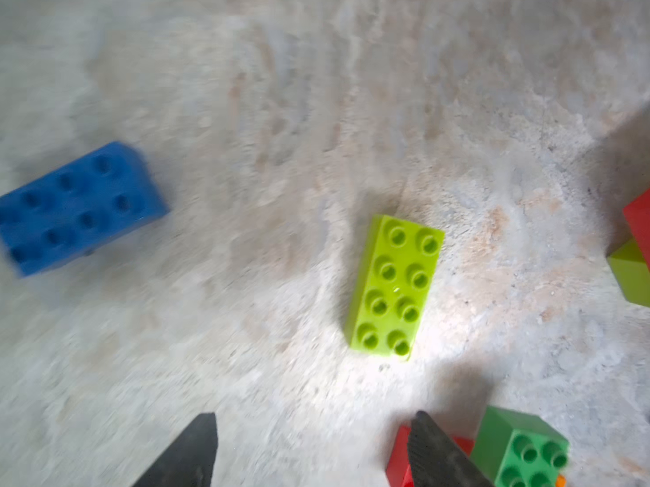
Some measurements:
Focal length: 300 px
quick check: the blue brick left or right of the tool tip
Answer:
left
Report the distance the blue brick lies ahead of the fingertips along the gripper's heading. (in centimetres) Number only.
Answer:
5.1
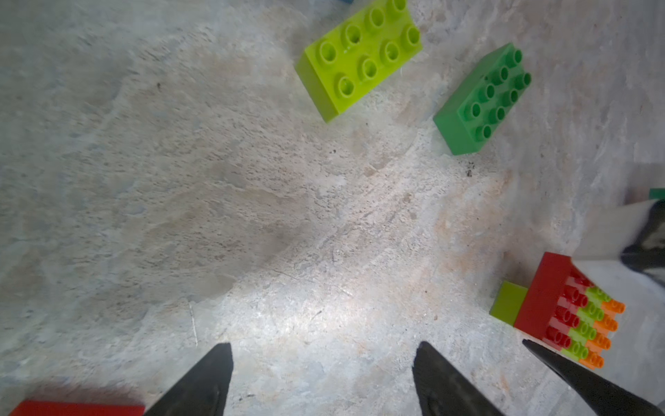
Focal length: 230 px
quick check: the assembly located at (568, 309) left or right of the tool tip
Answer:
right
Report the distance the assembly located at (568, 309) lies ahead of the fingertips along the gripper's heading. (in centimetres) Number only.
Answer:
6.2
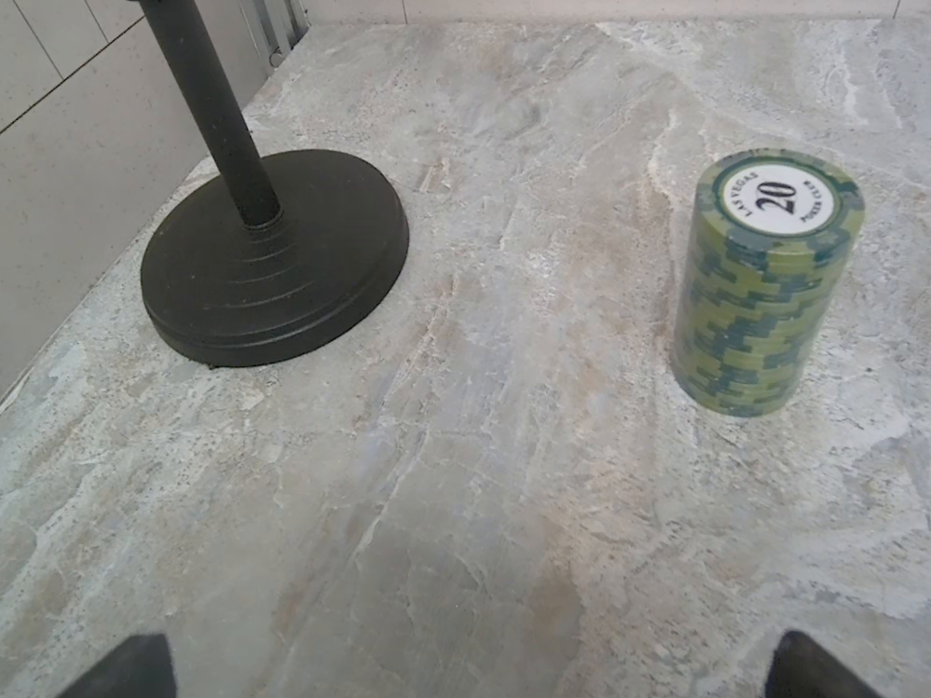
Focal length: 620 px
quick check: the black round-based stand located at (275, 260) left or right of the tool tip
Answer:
left
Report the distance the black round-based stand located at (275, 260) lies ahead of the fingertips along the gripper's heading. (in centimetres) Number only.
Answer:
16.8
